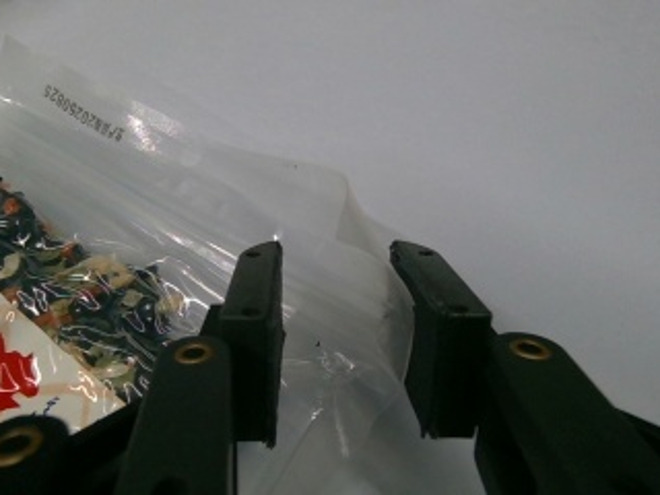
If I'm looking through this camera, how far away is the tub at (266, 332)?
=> not in frame
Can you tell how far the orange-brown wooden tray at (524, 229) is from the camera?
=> not in view
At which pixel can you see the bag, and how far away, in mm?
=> (17, 279), 116 millimeters
